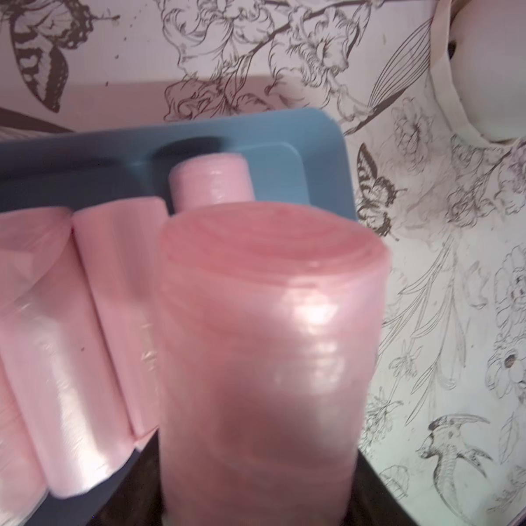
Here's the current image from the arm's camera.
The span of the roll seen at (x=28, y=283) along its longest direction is 12.3 cm.
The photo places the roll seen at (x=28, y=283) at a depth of 12.3 cm.
